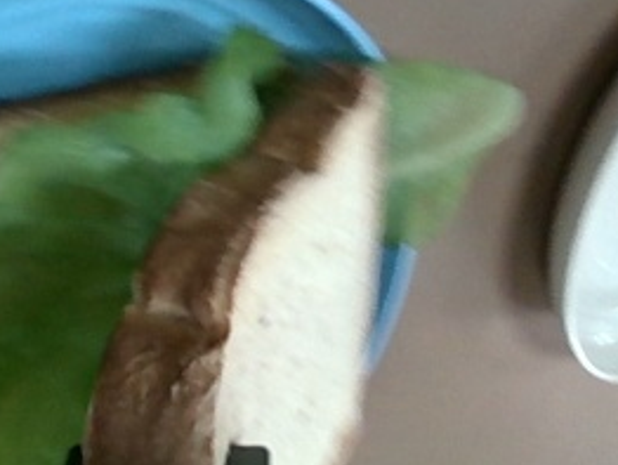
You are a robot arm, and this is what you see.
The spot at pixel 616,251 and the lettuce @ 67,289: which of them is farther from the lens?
spot at pixel 616,251
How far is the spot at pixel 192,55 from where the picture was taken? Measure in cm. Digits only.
22.6
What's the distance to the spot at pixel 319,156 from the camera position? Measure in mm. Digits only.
180
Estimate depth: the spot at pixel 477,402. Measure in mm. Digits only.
412
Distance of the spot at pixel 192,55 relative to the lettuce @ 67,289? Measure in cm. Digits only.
7.0
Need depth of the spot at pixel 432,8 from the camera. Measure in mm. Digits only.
277
